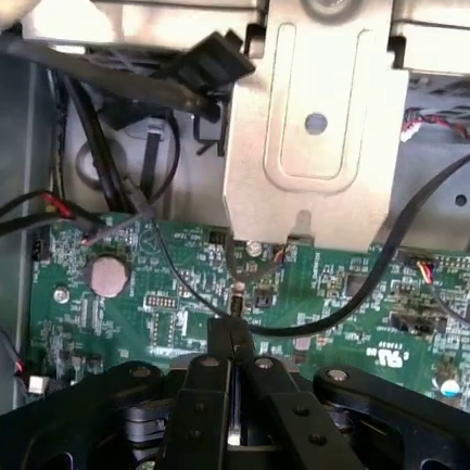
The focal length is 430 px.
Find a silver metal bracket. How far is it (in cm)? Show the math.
Location: (317, 116)
Endpoints: (237, 86), (403, 104)
Size in the image = √((403 - 237)² + (104 - 86)²) = 167 px
Physical size ≈ 4.8 cm
Depth = focal length × physical size / size in the image = 430 × 4.8 / 167 = 12.4 cm
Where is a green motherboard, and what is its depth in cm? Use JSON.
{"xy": [398, 339], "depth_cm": 21.0}
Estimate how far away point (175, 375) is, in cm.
10.9
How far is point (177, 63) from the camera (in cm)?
12.6
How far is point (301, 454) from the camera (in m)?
0.069
